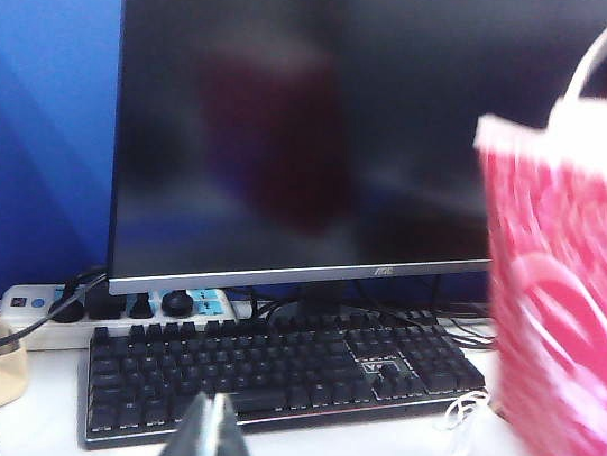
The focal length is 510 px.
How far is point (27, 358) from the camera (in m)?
0.515
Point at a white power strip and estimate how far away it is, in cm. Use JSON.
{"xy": [24, 302], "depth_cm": 60.5}
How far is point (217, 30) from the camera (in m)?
0.426
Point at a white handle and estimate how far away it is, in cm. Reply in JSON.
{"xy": [595, 52], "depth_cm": 59.3}
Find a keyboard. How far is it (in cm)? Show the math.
Location: (313, 370)
Edges: (88, 389), (461, 352)
Span in pixels = √((461 − 88)² + (389 − 352)²) = 375 px
True span ≈ 42.6 cm
Depth = focal length × true span / span in pixels = 510 × 42.6 / 375 = 57.9 cm
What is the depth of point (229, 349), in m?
0.567
